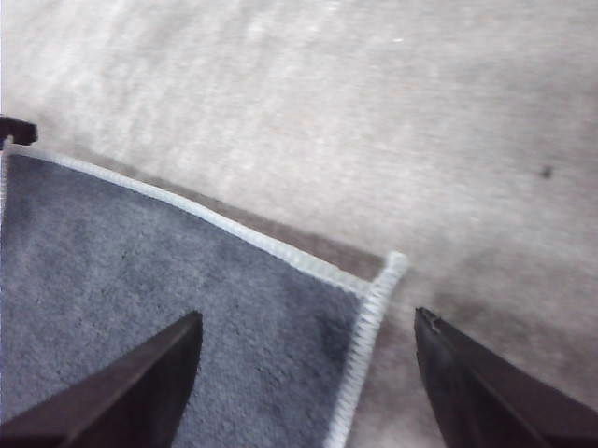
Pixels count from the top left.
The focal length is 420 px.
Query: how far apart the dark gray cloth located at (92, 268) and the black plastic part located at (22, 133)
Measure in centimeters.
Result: 11.2 cm
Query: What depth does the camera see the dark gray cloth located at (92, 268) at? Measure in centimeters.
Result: 21.7 cm
